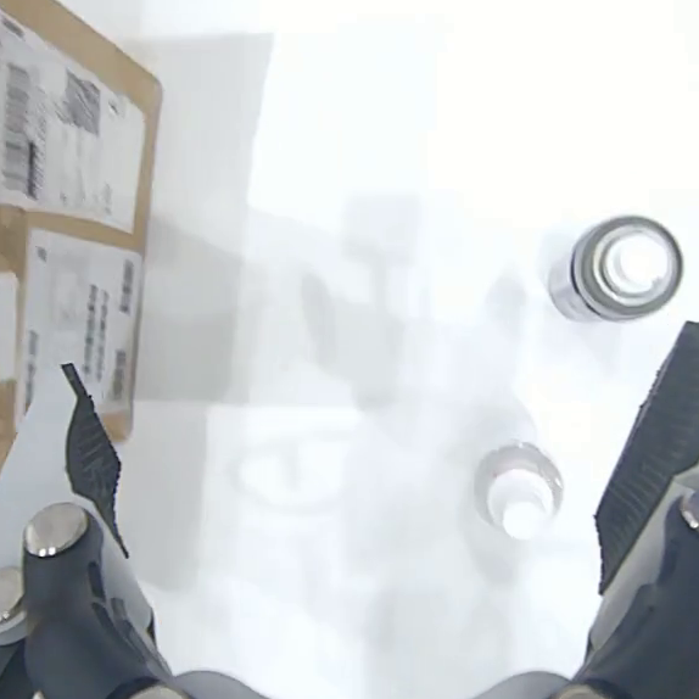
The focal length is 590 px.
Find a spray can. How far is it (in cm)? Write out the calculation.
Position in the image: (624, 267)
Edges: (615, 217), (615, 320)
Size in the image = 320 - 217 = 103 px
True size ≈ 4.1 cm
Distance = focal length * true size / size in the image = 590 * 4.1 / 103 = 23.5 cm
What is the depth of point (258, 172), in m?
0.362
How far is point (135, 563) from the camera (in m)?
0.369
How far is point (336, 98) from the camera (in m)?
0.356
